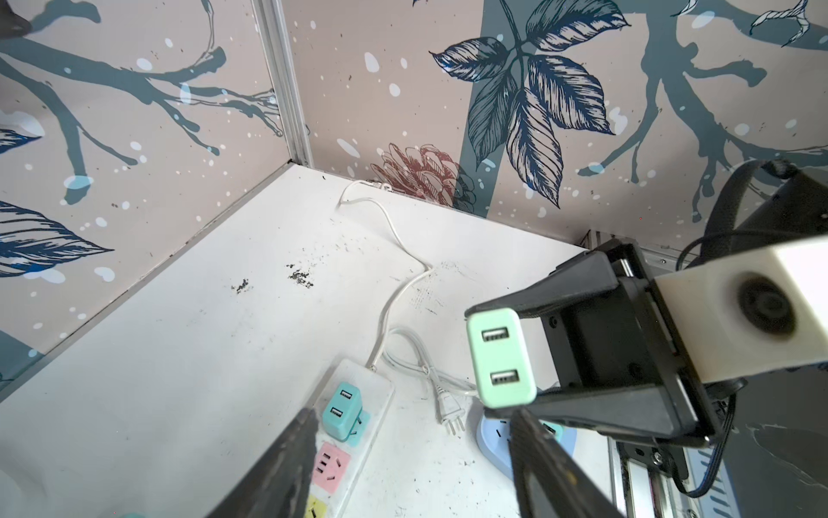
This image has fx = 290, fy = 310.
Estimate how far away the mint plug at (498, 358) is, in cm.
12.7
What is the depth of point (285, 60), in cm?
62.7
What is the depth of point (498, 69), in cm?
48.6
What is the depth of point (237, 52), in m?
0.558
